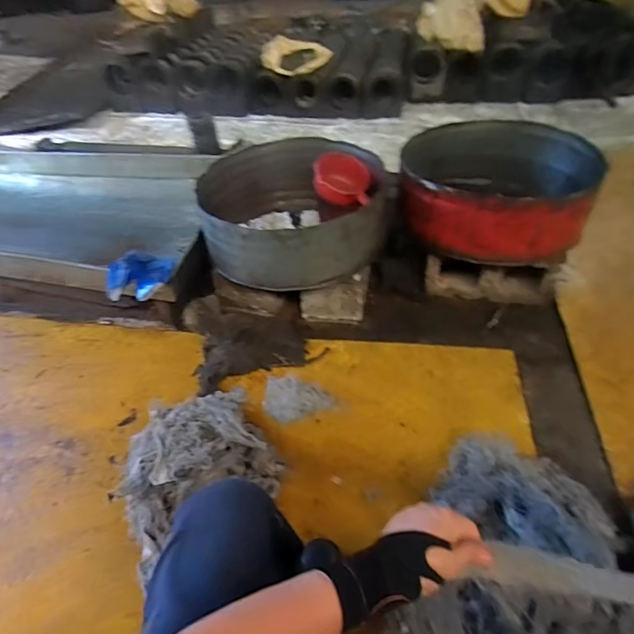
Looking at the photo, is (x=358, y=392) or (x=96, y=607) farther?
(x=358, y=392)

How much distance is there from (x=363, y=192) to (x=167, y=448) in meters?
0.92

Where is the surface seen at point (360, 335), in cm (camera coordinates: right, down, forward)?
(13.3, 5.6, 141.1)

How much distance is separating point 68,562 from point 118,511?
0.12m

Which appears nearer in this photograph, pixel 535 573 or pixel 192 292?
pixel 535 573

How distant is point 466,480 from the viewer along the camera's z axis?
3.043 ft

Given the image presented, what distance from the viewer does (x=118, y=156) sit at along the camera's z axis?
1924 millimetres

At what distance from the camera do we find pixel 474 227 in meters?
1.25

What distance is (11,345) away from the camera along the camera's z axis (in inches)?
53.33

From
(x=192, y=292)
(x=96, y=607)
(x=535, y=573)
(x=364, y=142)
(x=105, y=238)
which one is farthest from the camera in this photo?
(x=364, y=142)

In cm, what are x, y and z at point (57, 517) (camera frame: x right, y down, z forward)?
(-55.5, 42.9, 98.7)

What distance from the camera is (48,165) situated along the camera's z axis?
1.95 meters

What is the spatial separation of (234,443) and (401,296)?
0.72m

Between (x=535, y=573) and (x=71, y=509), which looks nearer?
(x=535, y=573)

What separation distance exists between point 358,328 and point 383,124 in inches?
60.66

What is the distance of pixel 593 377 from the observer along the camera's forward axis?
1.13 metres

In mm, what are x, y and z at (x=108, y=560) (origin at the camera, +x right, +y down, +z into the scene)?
(-411, 481, 910)

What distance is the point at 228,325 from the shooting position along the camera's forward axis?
1304 mm

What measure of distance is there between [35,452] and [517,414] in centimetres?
114.2

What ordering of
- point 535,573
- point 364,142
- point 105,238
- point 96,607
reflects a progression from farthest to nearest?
point 364,142
point 105,238
point 96,607
point 535,573

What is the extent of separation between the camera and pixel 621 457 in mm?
1078

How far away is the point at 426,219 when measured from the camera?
128.0cm

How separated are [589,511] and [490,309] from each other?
63.0 cm
